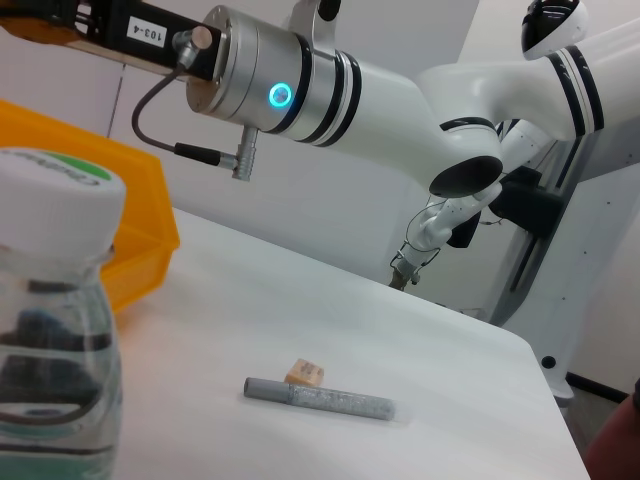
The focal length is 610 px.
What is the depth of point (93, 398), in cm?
17.6
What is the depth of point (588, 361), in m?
2.912
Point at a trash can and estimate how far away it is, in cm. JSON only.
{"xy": [148, 215], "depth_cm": 47.9}
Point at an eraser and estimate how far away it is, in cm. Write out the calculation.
Location: (305, 373)
Opposite edges: (289, 370), (323, 375)
Size in the image = √((323 − 289)² + (375 − 370)²) = 34 px
True size ≈ 2.7 cm
Depth = focal length × true size / size in the image = 610 × 2.7 / 34 = 48.4 cm
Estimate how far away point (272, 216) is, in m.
0.813
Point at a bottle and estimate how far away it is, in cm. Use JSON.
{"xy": [49, 330], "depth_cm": 16.6}
